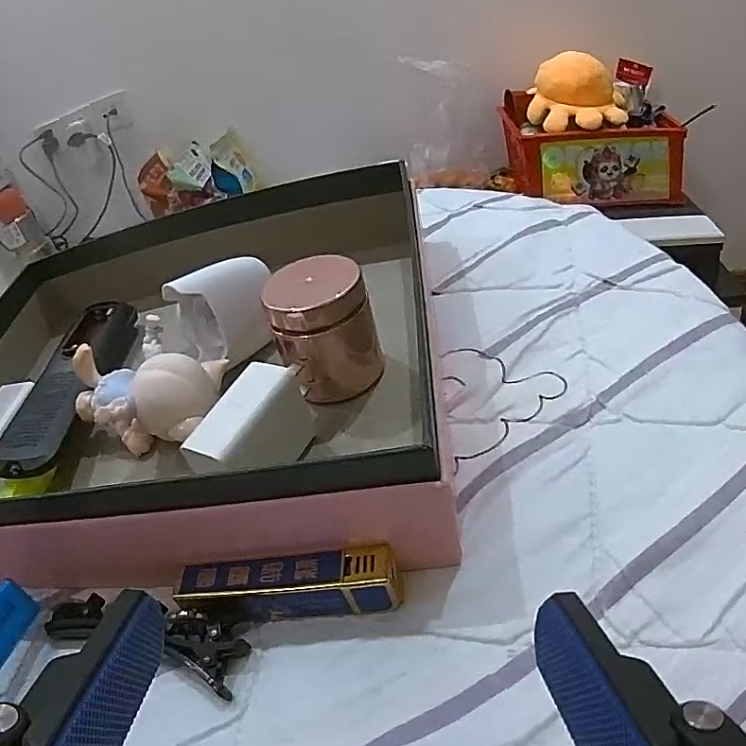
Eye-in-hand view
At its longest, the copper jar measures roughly 3 inches.
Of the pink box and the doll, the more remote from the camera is the doll.
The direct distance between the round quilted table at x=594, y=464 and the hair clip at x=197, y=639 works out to 6 inches.
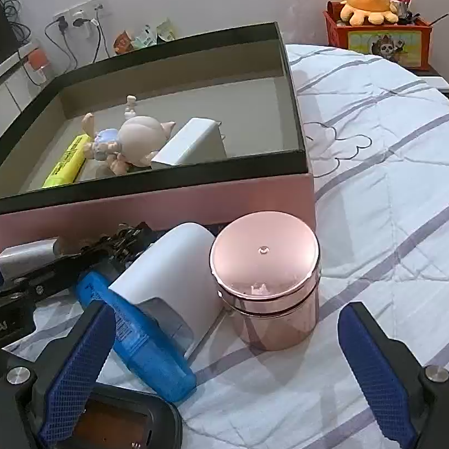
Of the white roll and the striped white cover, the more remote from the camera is the striped white cover.
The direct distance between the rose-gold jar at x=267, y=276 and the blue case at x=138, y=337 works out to 3 inches.
